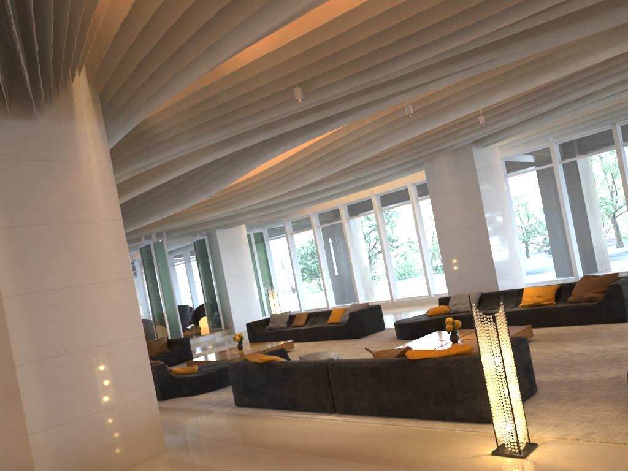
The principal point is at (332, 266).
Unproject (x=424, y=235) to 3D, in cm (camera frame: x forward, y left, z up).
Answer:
(1575, -264, 92)

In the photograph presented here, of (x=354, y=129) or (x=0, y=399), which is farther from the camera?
(x=354, y=129)

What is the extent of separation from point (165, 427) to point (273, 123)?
421cm

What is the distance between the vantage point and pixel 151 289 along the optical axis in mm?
17183

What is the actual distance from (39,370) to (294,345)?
21.9ft

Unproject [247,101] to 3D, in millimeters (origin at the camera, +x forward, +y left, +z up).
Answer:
(6419, 1008, 1952)

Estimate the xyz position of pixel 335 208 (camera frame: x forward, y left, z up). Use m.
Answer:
(17.85, -0.10, 1.93)

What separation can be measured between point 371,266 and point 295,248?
3448 millimetres

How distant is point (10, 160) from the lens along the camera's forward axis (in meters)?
5.04

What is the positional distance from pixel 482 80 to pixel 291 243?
492 inches

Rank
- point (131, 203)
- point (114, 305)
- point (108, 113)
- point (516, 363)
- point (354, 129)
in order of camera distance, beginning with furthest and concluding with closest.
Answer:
point (131, 203) > point (354, 129) > point (108, 113) > point (114, 305) > point (516, 363)

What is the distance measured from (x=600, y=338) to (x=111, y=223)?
6.13 meters

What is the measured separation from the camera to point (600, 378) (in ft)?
17.6

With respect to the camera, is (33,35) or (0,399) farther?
(0,399)

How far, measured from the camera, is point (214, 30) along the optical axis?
443 centimetres

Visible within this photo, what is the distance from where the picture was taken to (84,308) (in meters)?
5.34

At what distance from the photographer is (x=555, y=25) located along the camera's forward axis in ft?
18.5

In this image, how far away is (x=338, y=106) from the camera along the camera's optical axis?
6904mm

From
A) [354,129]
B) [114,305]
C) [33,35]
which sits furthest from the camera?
[354,129]

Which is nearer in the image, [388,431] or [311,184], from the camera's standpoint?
[388,431]

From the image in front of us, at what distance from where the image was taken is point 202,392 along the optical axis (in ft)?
27.8

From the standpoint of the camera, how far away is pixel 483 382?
4.63 meters

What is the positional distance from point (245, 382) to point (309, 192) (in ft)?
24.6
